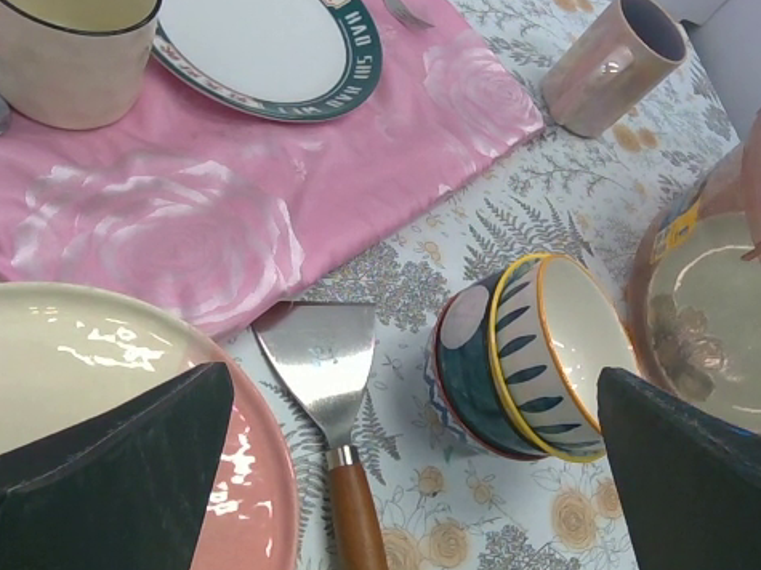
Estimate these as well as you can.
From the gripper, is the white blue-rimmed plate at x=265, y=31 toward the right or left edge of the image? left
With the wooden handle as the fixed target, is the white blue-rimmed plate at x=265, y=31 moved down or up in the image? down
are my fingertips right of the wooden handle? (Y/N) Y
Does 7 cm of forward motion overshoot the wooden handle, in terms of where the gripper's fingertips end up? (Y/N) Y
